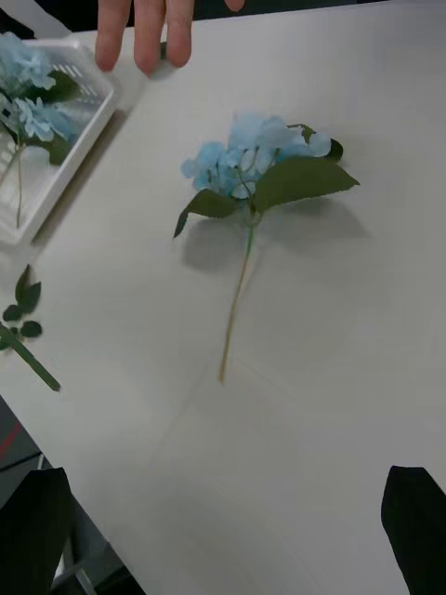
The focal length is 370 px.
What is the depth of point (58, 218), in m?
0.65
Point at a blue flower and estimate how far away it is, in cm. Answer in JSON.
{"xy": [18, 62], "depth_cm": 60.0}
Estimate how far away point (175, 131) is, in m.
0.57
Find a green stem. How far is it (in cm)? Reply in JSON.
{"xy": [30, 358], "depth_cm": 54.7}
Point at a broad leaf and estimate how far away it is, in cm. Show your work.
Position in the image: (296, 178)
Edge pixels: (255, 191), (340, 168)
Size in pixels = √((340 − 255)² + (191 − 168)²) = 88 px
Actual size ≈ 8.5 cm
Distance = focal length × actual size / size in pixels = 370 × 8.5 / 88 = 35.7 cm
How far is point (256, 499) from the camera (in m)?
0.33
